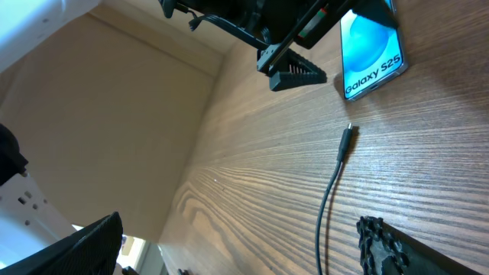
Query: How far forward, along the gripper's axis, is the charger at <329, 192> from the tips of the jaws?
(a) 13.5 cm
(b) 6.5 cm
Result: a
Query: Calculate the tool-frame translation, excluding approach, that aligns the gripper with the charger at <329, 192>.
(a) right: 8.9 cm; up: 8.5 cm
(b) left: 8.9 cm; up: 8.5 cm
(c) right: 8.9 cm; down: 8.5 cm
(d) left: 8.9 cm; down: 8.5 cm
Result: c
